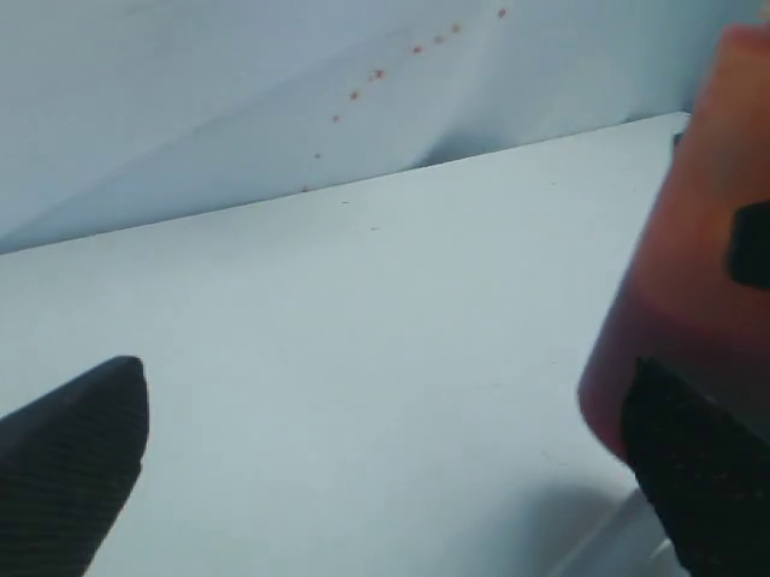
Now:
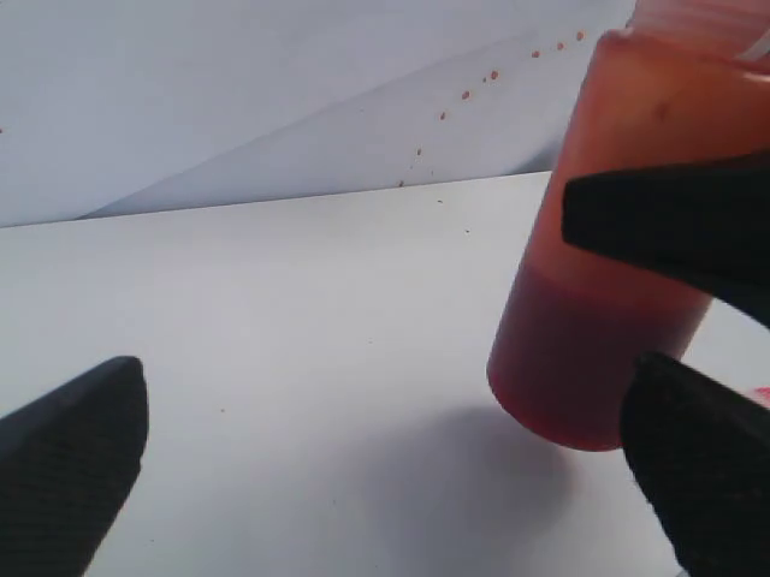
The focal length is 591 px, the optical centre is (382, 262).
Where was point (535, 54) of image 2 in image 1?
[417, 49]
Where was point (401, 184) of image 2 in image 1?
[305, 189]
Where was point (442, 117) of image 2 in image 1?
[334, 119]
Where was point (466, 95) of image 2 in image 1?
[354, 96]
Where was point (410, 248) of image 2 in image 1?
[317, 251]
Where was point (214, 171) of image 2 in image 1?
[104, 198]
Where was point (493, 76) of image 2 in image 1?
[379, 74]
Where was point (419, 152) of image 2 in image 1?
[318, 156]
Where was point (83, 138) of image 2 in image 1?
out of view
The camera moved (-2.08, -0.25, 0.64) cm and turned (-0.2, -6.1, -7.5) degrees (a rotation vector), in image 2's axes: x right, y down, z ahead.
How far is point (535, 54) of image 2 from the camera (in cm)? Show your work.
Match in image 1: (417, 49)
Lens distortion: small
Without the rotation = (417, 49) rotated by (0.2, 6.1, 7.5) degrees = (509, 54)
Parallax in x = 509 - 535 = -26 px
Pixels from centre = 509 - 382 = 127 px
Depth = (focal length · move right - pixels from centre · move ahead) / parallax = (591 · (-2.08) - 127 · 0.64) / (-26) = (-1229.28 - 81.28) / (-26) = -1310.56 / (-26) = 50.4 cm
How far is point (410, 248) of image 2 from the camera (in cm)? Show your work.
Match in image 1: (317, 251)
Lens distortion: small
Without the rotation = (317, 251) rotated by (0.2, 6.1, 7.5) degrees = (382, 245)
Parallax in x = 382 - 410 = -28 px
Pixels from centre = 382 - 382 = 0 px
Depth = (focal length · move right - pixels from centre · move ahead) / parallax = (591 · (-2.08) - 0 · 0.64) / (-28) = (-1229.28 - 0) / (-28) = -1229.28 / (-28) = 43.9 cm
